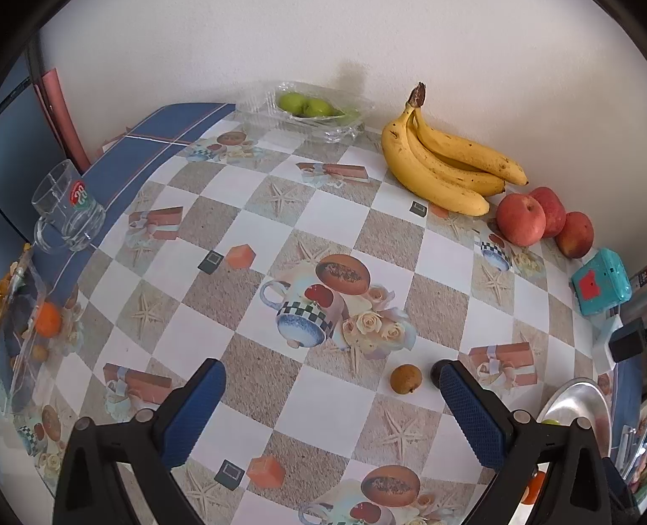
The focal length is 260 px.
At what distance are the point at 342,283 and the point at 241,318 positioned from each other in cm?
9.9

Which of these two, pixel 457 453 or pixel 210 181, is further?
pixel 210 181

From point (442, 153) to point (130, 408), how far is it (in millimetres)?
466

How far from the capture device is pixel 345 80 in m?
0.349

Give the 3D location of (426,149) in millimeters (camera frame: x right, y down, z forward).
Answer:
(142, -160, 316)

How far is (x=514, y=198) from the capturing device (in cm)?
26.1

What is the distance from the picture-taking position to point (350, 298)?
0.235m

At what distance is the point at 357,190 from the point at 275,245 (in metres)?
0.122

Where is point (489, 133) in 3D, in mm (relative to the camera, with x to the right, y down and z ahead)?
(258, -213, 311)

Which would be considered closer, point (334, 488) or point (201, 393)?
point (201, 393)

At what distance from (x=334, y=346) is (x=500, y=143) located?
397 millimetres

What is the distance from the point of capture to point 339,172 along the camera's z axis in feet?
1.064

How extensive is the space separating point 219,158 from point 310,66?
222mm

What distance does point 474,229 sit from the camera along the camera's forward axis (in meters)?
0.289

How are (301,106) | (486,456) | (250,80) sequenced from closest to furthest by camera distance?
(486,456) → (301,106) → (250,80)

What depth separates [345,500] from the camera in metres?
0.140

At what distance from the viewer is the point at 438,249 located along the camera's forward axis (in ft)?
0.868

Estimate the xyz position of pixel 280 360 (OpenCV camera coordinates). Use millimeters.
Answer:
(-37, 82, 203)

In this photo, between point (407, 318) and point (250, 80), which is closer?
point (407, 318)

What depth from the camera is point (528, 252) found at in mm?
280

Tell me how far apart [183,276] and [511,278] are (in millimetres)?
373

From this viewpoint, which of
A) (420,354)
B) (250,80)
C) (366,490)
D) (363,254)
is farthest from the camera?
(250,80)

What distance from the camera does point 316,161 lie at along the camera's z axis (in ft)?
1.102
